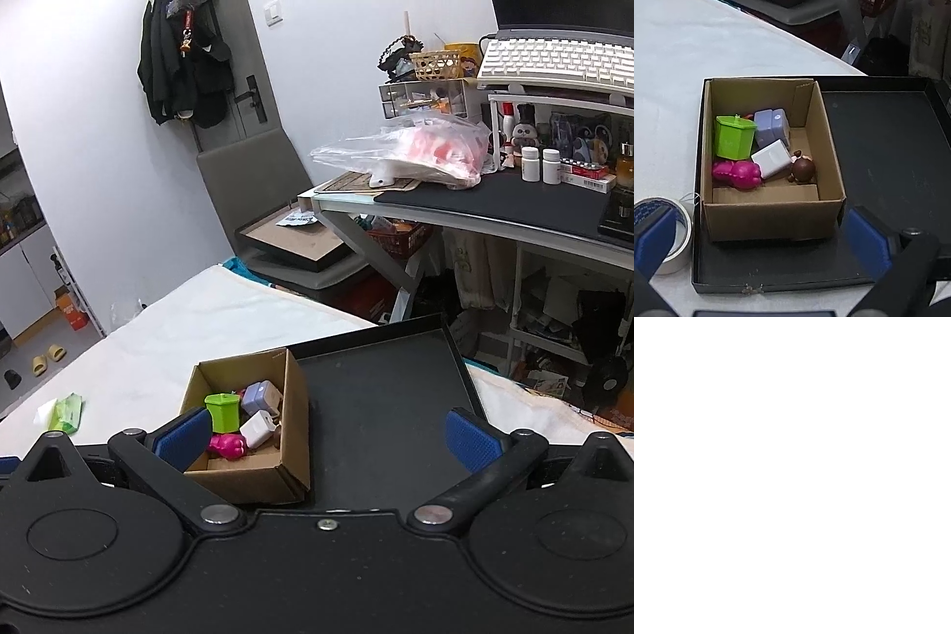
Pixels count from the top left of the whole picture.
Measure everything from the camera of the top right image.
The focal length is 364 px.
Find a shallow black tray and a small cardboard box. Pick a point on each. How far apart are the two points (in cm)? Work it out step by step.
Shallow black tray: at (895, 152), depth: about 51.5 cm
Small cardboard box: at (772, 162), depth: about 45.7 cm
Offset across the image: about 18.4 cm
Depth offset = 51.5 - 45.7 = 5.8 cm
Distance = sqrt(offset across the image^2 + depth offset^2) = sqrt(18.4^2 + 5.8^2) = 19.3 cm
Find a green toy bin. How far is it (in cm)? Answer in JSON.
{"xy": [734, 135], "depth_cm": 44.8}
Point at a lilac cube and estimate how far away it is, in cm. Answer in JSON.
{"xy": [766, 127], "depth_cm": 47.6}
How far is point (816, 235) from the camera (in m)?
0.400
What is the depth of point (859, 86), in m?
0.589
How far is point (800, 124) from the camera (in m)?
0.534
